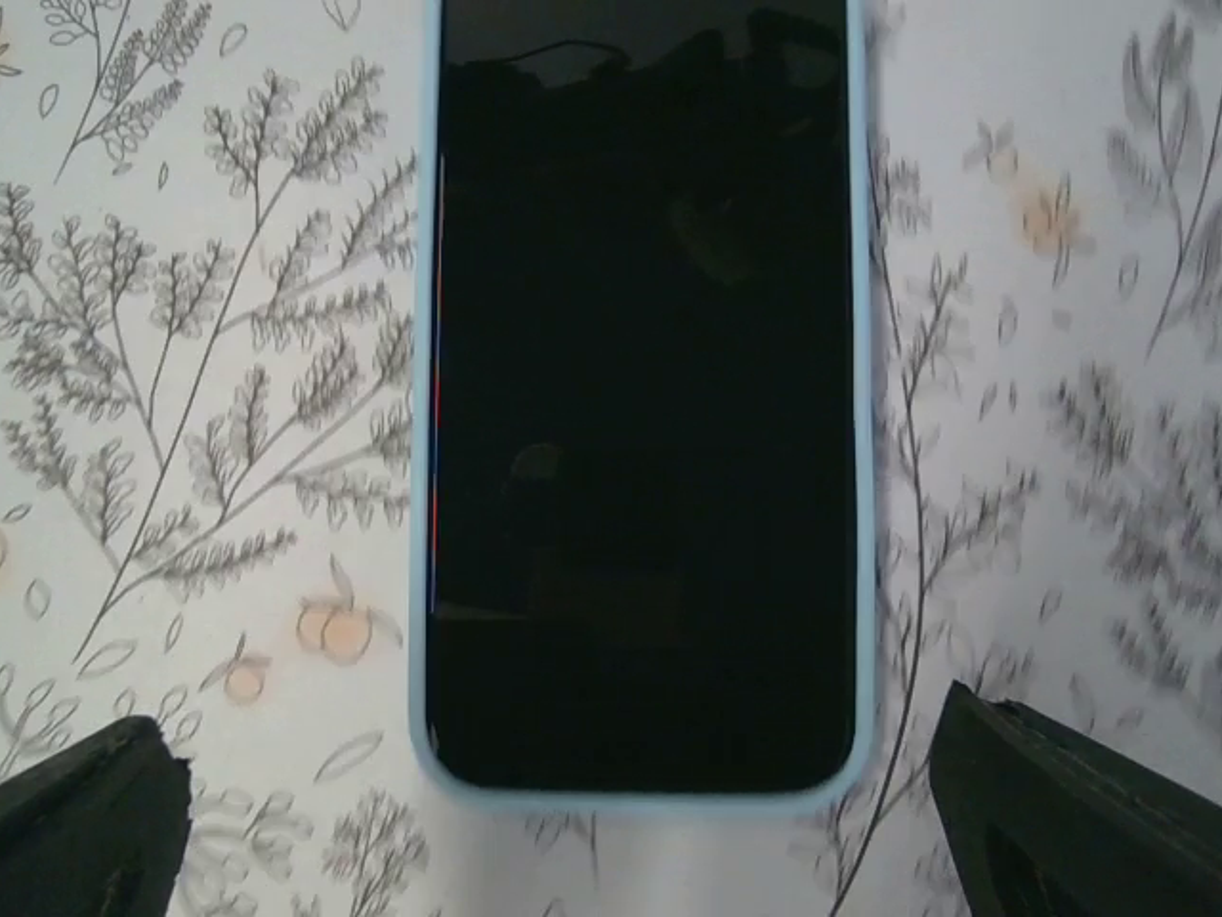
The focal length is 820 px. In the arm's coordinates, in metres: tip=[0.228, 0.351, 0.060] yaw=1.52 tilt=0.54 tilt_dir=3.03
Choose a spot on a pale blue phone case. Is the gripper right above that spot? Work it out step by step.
Pale blue phone case: pixel (631, 803)
Going straight down, the gripper lands at: (569, 687)
Gap right in the image ≈ 0.011 m
Gap up in the image ≈ -0.020 m
Image right, in the arm's axes = (cos(yaw), sin(yaw)) = (cos(1.52), sin(1.52)) = (0.051, 0.999)
Image up, in the arm's axes = (-sin(yaw), cos(yaw)) = (-0.999, 0.051)
Move = gap right × image right + gap up × image up = 0.011 × (0.051, 0.999) + (-0.020) × (-0.999, 0.051) = (0.021, 0.010) m
New position = tip + move = (0.228, 0.351) + (0.021, 0.010) = (0.249, 0.361) m
Distance to move = √(0.021² + 0.010²) = 0.023 m
Lined up (within 0.02 m)? 0.023 ≥ 0.02, so no
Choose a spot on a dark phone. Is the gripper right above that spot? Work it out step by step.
Dark phone: pixel (642, 564)
Going straight down, the gripper lands at: (569, 687)
Gap right in the image ≈ 0.013 m
Gap up in the image ≈ 0.022 m
Image right, in the arm's axes = (cos(yaw), sin(yaw)) = (cos(1.52), sin(1.52)) = (0.051, 0.999)
Image up, in the arm's axes = (-sin(yaw), cos(yaw)) = (-0.999, 0.051)
Move = gap right × image right + gap up × image up = 0.013 × (0.051, 0.999) + 0.022 × (-0.999, 0.051) = (-0.021, 0.014) m
New position = tip + move = (0.228, 0.351) + (-0.021, 0.014) = (0.207, 0.365) m
Distance to move = √((-0.021)² + 0.014²) = 0.025 m
Lined up (within 0.02 m)? 0.025 ≥ 0.02, so no
